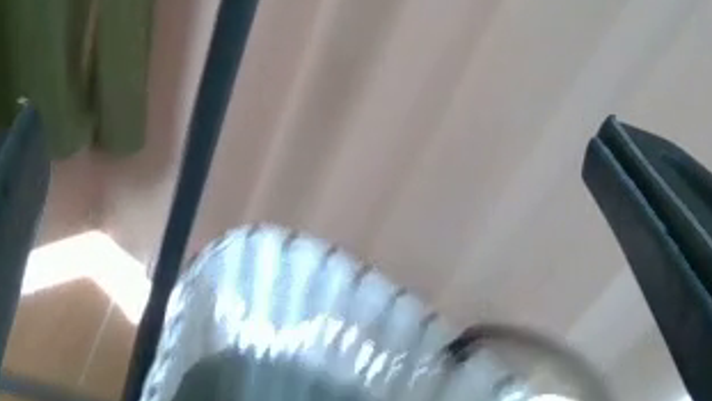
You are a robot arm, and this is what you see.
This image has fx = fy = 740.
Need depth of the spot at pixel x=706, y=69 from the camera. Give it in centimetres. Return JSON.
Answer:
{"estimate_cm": 78.8}
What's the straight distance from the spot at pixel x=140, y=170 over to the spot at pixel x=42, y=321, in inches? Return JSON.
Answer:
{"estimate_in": 9.3}
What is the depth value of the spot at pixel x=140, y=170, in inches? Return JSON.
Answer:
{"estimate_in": 36.6}
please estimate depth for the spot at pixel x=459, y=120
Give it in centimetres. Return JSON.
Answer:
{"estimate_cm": 84.0}
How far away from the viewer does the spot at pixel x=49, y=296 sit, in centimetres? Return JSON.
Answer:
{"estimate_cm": 95.5}
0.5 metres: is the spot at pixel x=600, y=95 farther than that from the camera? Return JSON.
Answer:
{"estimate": true}
